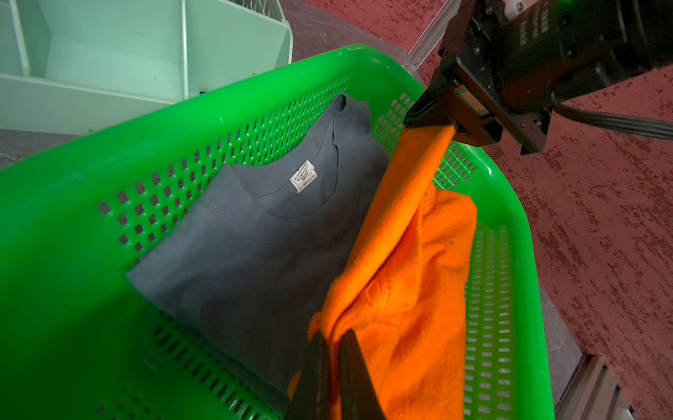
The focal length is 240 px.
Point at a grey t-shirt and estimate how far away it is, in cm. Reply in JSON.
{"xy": [244, 268], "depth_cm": 17.1}
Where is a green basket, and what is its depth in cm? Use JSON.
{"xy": [110, 369], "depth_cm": 11.7}
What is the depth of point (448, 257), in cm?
22.4
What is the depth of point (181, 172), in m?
0.120
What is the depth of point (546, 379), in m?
0.160
